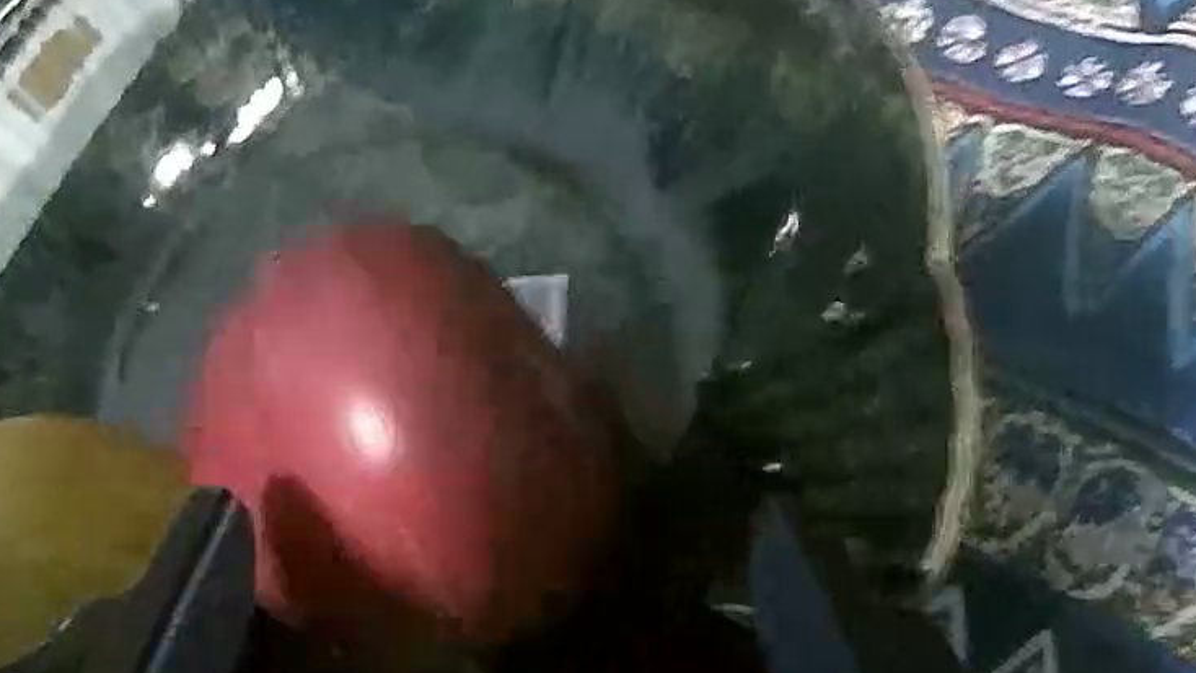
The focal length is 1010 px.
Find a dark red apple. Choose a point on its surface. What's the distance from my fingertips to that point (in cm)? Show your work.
Where the fingertips would meet: at (507, 539), depth ≈ 12.9 cm
Dark red apple: at (427, 476), depth ≈ 12.6 cm
Ahead = object depth - fingertip depth = 12.6 - 12.9 = -0.3 cm
Right of the fingertips ≈ -1.0 cm
Down from the fingertips ≈ -0.9 cm
Distance = sqrt(ahead^2 + right^2 + down^2) = sqrt((-0.3)^2 + (-1.0)^2 + (-0.9)^2) = 1.4 cm
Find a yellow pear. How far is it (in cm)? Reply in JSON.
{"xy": [20, 520], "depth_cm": 16.3}
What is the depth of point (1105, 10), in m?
0.173
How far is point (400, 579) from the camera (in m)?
0.127
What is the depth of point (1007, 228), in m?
0.165
